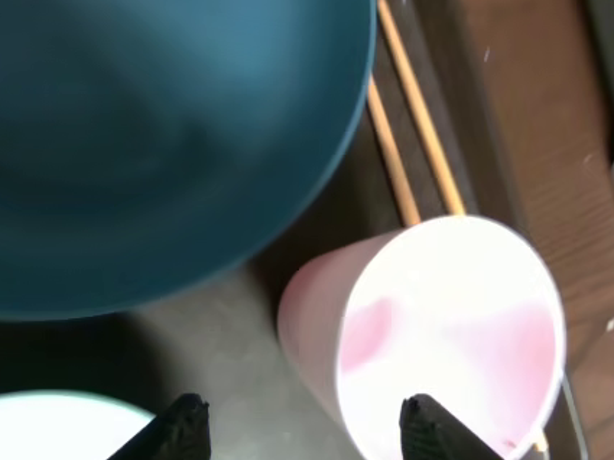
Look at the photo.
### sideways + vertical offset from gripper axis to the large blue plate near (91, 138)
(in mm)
Move 78 millimeters left and 34 millimeters up.

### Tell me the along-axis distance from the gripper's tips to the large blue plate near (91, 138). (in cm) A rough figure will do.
Approx. 10 centimeters.

